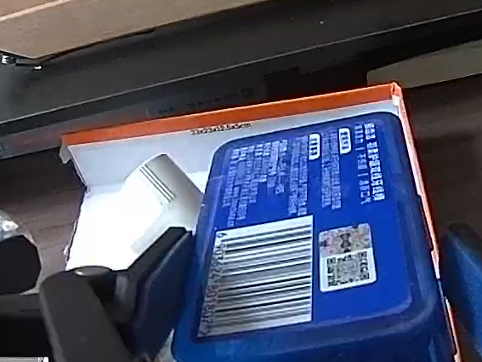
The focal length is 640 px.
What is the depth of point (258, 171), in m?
0.156
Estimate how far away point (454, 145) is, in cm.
40.9
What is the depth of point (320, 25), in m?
0.409
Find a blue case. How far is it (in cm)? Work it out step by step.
Position in the image: (312, 303)
Opposite edges: (183, 304), (431, 256)
Size in the image = √((431 − 183)² + (304 − 256)²) = 253 px
Physical size ≈ 4.9 cm
Distance = focal length × physical size ÷ size in the image = 640 × 4.9 ÷ 253 = 12.4 cm
